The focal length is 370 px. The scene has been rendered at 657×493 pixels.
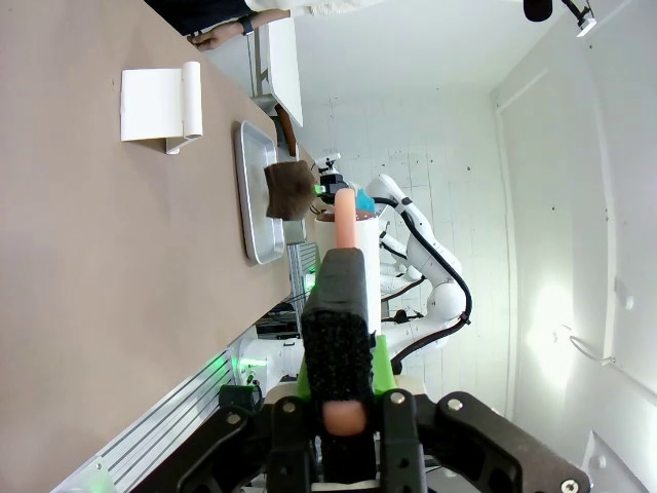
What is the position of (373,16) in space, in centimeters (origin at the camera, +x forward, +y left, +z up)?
(223.1, -26.6, 177.5)

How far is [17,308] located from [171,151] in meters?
0.359

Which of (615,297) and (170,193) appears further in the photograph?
(615,297)

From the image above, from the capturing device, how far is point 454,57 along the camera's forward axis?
2.810m

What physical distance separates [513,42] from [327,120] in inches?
94.30

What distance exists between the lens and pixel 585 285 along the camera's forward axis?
2.275 meters

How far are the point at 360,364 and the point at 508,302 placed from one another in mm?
4344

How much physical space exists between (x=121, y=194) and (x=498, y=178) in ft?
13.461

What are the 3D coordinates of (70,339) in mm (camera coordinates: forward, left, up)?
(305, 269, -74)

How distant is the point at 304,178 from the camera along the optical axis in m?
0.926

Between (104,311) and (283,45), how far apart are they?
1555 millimetres

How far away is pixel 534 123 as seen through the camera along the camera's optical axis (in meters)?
2.785

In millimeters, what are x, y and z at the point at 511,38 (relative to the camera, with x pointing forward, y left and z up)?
(2329, -1394, 1803)

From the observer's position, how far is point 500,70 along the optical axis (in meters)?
2.977

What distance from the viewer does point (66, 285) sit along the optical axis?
0.308m

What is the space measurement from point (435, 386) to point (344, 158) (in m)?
2.950

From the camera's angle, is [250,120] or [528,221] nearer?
[250,120]

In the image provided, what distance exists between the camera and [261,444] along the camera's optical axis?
0.307ft

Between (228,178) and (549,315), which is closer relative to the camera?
(228,178)

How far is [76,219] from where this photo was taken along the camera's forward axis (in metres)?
0.327

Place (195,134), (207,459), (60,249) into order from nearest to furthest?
(207,459) < (60,249) < (195,134)

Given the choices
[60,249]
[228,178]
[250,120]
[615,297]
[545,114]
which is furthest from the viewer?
[545,114]

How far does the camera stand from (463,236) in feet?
13.248
